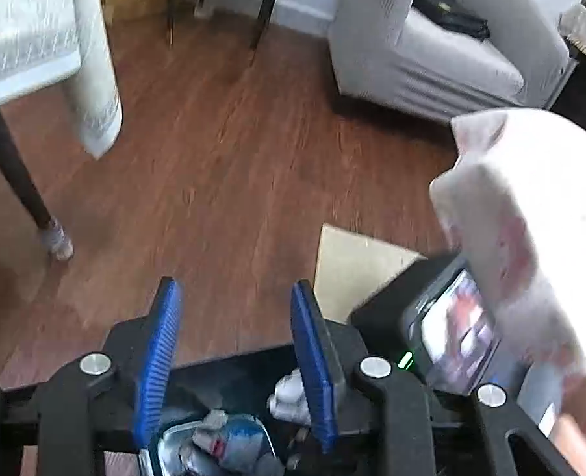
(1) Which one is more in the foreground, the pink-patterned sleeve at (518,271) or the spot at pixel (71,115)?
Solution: the pink-patterned sleeve at (518,271)
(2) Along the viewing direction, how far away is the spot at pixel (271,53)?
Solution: 54.5 in
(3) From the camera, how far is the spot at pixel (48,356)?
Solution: 22.1 in
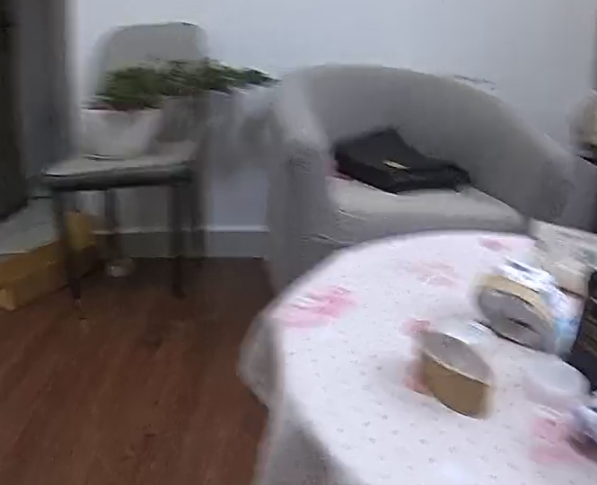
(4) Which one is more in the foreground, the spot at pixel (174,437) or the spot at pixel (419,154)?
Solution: the spot at pixel (174,437)
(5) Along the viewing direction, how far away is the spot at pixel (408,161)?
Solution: 58.1 in
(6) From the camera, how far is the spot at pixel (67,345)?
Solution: 54.0 in
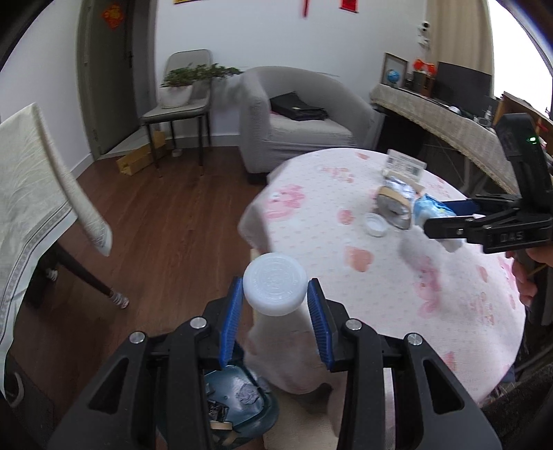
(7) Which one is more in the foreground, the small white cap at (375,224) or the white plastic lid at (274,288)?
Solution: the white plastic lid
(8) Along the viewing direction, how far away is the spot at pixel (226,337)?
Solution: 2.9 in
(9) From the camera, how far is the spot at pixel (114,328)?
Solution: 21.3 in
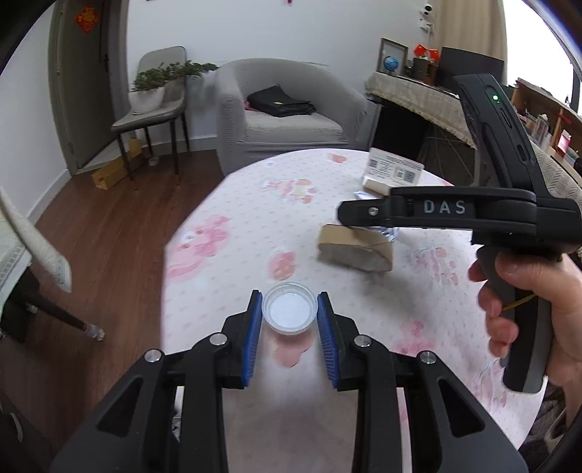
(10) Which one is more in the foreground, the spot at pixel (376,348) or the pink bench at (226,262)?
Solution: the spot at pixel (376,348)
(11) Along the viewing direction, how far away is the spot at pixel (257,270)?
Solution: 6.6 in
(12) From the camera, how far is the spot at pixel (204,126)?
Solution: 53.8 in
